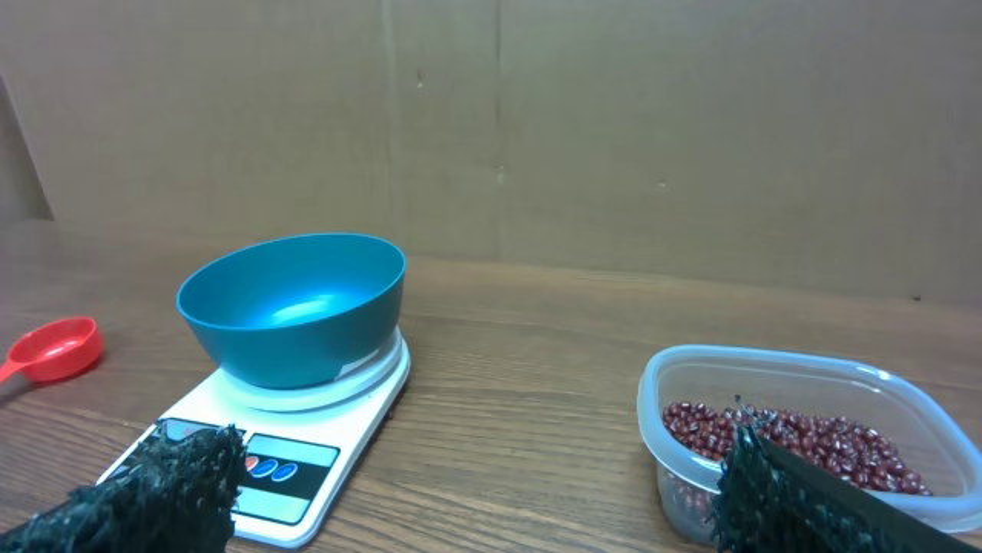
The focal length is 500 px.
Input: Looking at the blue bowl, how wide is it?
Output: Around 14 centimetres
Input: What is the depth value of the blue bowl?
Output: Around 45 centimetres
